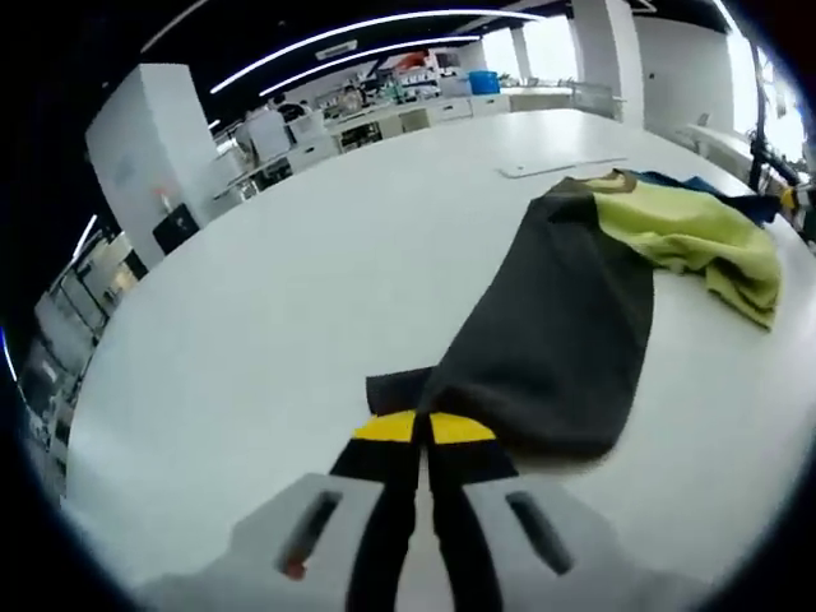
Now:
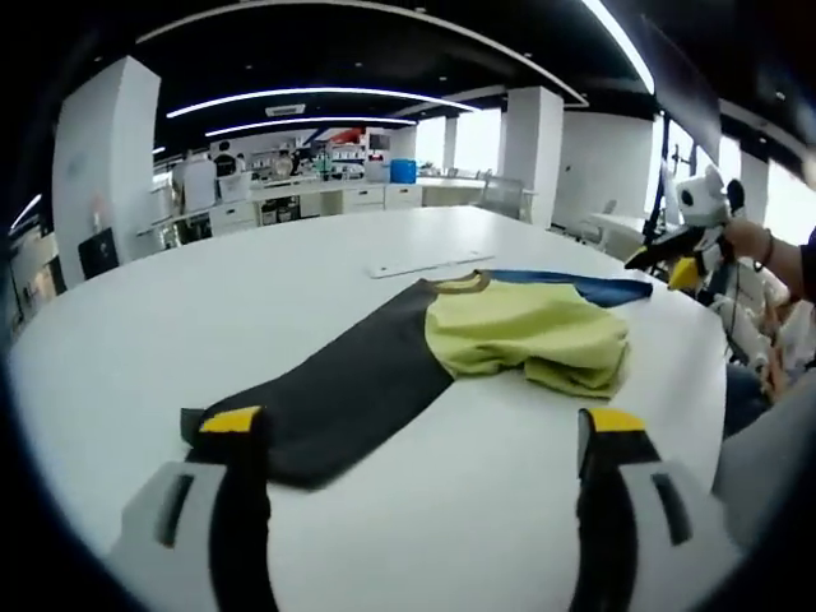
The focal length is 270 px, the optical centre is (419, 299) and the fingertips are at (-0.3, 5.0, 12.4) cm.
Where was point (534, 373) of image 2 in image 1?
[715, 281]
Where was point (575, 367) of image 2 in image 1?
[748, 279]
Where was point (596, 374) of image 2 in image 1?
[764, 290]
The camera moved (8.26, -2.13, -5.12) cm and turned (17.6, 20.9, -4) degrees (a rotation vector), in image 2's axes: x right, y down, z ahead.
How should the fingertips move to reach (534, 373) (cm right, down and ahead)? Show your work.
In image 1: (715, 281)
Lens distortion: too large to triangulate
Depth ≈ 25.4 cm
Right of the camera ≈ 11.9 cm
Down from the camera ≈ 7.6 cm
From the fingertips = (right, down, depth) - fingertips = (11.9, 7.6, 25.4) - (-0.3, 5.0, 12.4) = (12.2, 2.6, 13.0) cm
Between the fingers? no
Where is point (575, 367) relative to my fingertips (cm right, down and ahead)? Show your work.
In image 1: (748, 279)
Lens distortion: too large to triangulate
Depth ≈ 25.3 cm
Right of the camera ≈ 17.1 cm
Down from the camera ≈ 7.5 cm
From the fingertips = (right, down, depth) - fingertips = (17.1, 7.5, 25.3) - (-0.3, 5.0, 12.4) = (17.4, 2.5, 12.9) cm
Between the fingers? no
